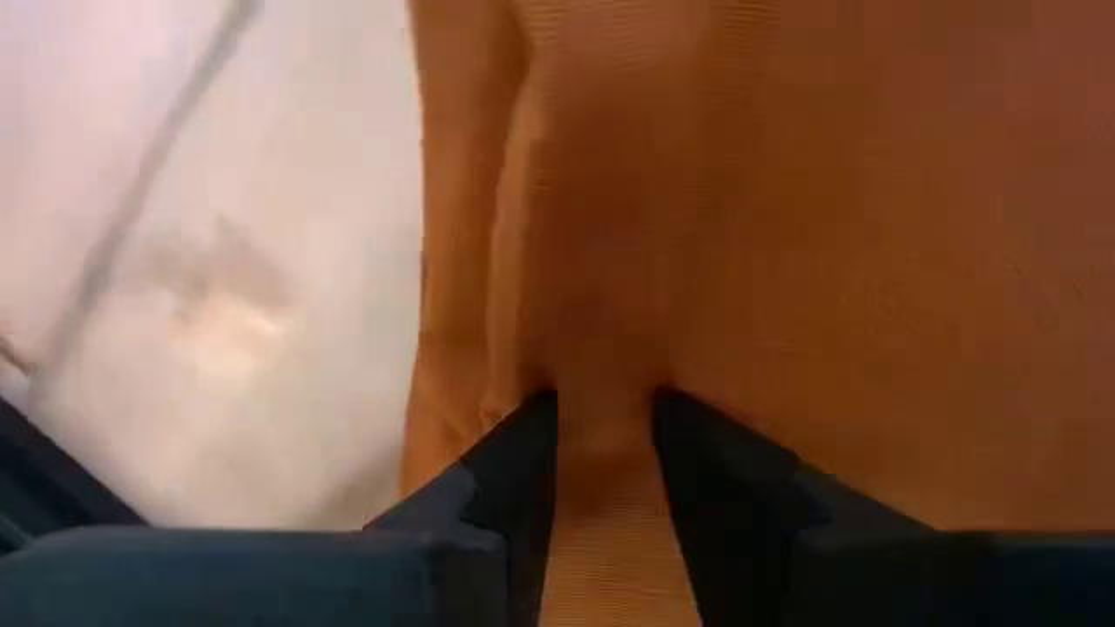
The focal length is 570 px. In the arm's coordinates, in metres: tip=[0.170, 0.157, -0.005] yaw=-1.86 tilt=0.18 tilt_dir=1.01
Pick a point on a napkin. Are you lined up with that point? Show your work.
Napkin: at (603, 427)
Spot straight below the gripper: (614, 417)
Error right in the image ~ -0.002 m
Error up in the image ~ -0.002 m
Image right, in the arm's axes = (cos(yaw), sin(yaw)) = (cos(-1.86), sin(-1.86)) = (-0.285, -0.958)
Image up, in the arm's axes = (-sin(yaw), cos(yaw)) = (0.958, -0.285)
Move = error right * image right + error up * image up = -0.002 * (-0.285, -0.958) + (-0.002) * (0.958, -0.285) = (-0.001, 0.002) m
Target = tip + move = (0.170, 0.157) + (-0.001, 0.002) = (0.169, 0.159) m
Length of the move = sqrt((-0.001)**2 + 0.002**2) = 0.002 m
Lined up (within 0.02 m)? 0.002 < 0.02, so yes
